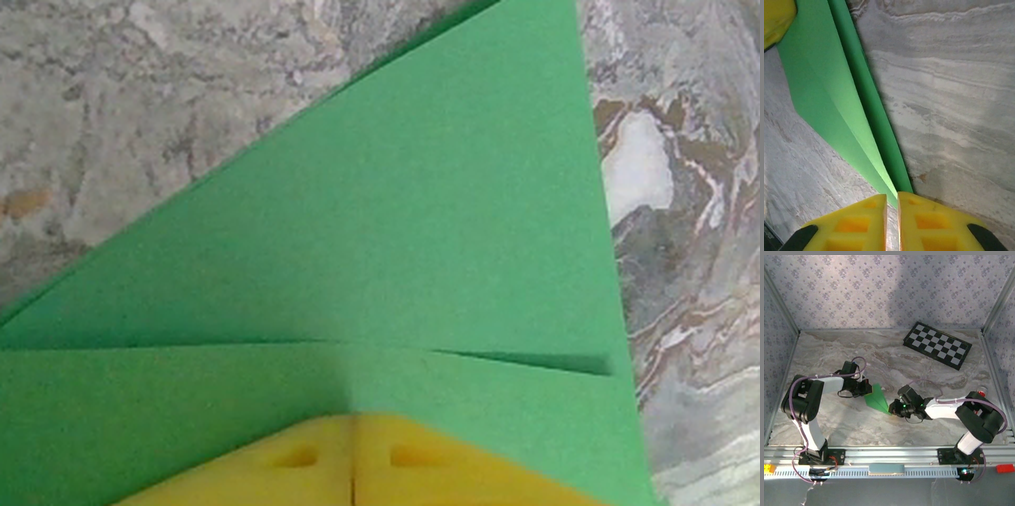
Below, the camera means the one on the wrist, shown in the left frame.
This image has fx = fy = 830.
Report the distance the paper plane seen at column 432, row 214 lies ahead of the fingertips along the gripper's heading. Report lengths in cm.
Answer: 1.0
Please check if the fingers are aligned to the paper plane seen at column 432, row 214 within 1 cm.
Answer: No.
